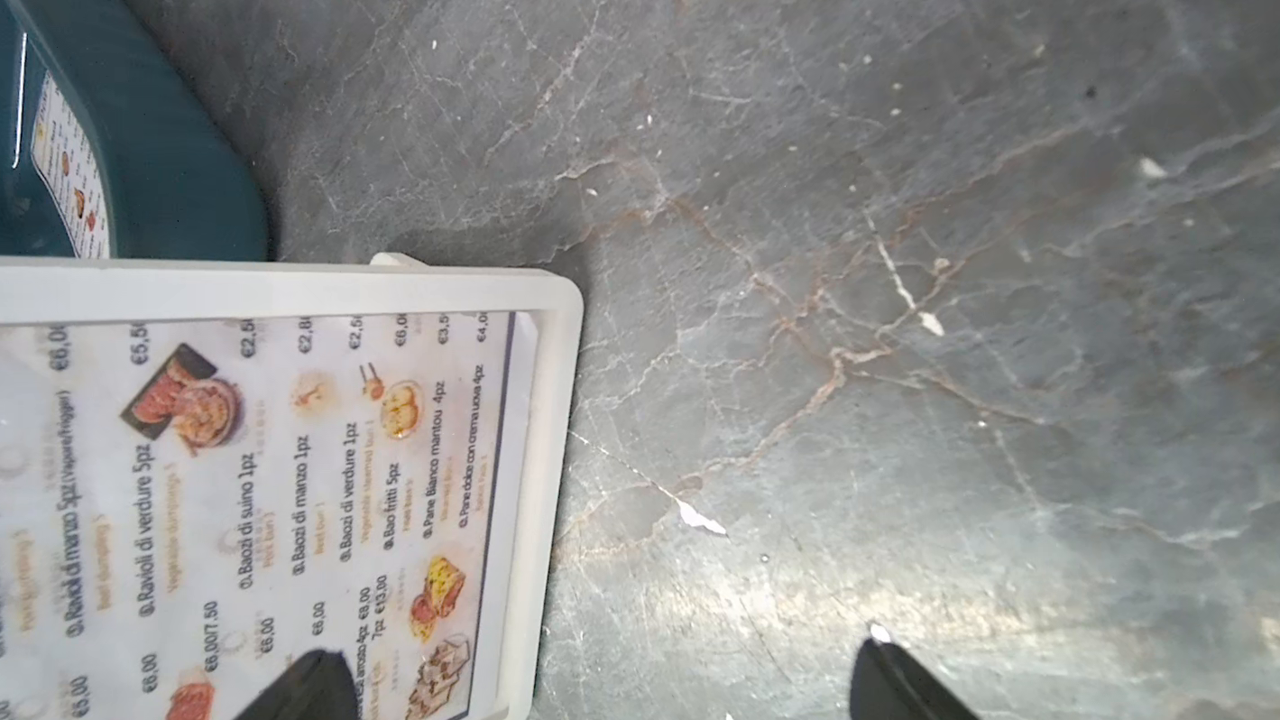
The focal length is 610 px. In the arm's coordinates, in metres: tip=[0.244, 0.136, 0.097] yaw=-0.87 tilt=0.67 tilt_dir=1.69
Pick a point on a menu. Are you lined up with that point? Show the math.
Menu: at (69, 523)
Spot straight below the gripper: (786, 492)
Offset right in the picture ~ -0.109 m
Offset up in the picture ~ 0.010 m (measured parallel to the ground, though from here the point appears below the landing spot)
Picture right, in the arm's axes = (cos(yaw), sin(yaw)) = (cos(-0.87), sin(-0.87)) = (0.645, -0.764)
Picture up, in the arm's axes = (-sin(yaw), cos(yaw)) = (0.764, 0.645)
Move = offset right * picture right + offset up * picture up = -0.109 * (0.645, -0.764) + 0.010 * (0.764, 0.645) = (-0.063, 0.090) m
Target = tip + move = (0.244, 0.136) + (-0.063, 0.090) = (0.181, 0.226) m
Distance to move = sqrt((-0.063)**2 + 0.090**2) = 0.110 m
Lined up (within 0.02 m)? 0.110 >= 0.02, so no
